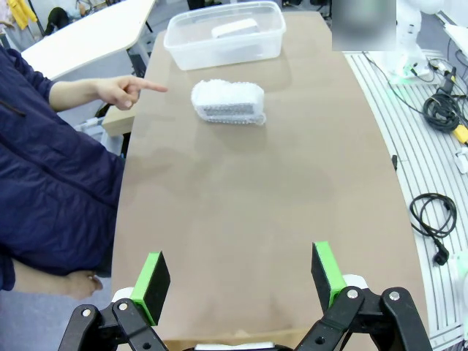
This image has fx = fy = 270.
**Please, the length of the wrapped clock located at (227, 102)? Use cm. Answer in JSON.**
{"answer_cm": 15.5}

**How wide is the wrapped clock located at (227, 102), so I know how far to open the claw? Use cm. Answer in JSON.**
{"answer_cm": 9.5}

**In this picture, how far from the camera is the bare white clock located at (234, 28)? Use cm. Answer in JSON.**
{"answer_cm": 66.6}

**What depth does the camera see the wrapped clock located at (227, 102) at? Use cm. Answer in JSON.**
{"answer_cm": 53.6}

